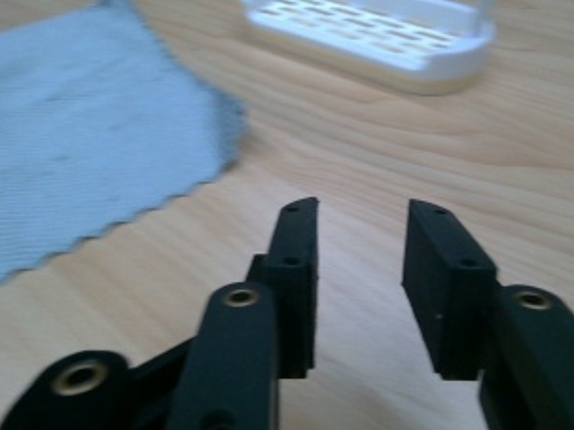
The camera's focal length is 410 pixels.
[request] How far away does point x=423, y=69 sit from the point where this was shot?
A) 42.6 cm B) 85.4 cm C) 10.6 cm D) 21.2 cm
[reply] D
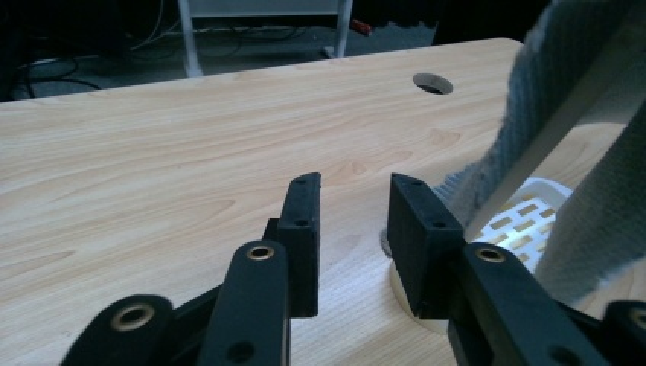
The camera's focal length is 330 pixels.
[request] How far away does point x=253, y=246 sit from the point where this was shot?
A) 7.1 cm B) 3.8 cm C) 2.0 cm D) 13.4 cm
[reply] A
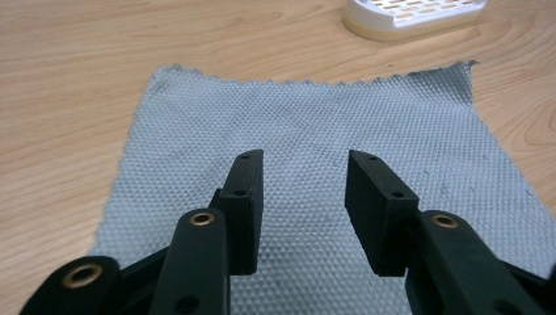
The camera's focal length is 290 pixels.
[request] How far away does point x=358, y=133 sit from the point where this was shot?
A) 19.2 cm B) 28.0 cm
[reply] A
